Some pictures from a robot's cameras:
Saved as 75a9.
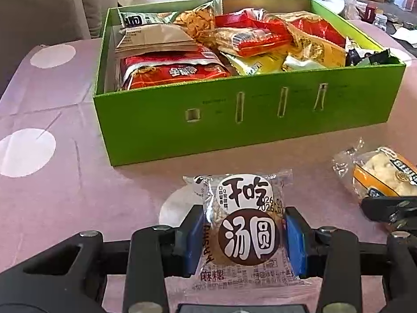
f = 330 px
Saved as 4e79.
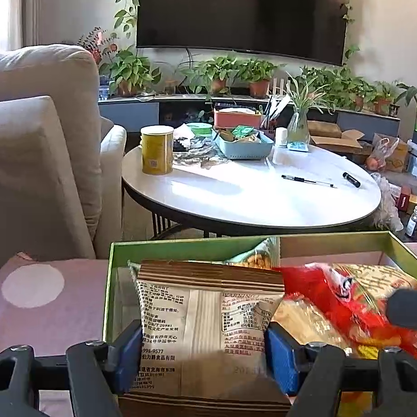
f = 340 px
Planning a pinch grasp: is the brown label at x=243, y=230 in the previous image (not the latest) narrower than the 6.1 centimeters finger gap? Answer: yes
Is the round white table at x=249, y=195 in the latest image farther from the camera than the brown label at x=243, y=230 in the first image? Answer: yes
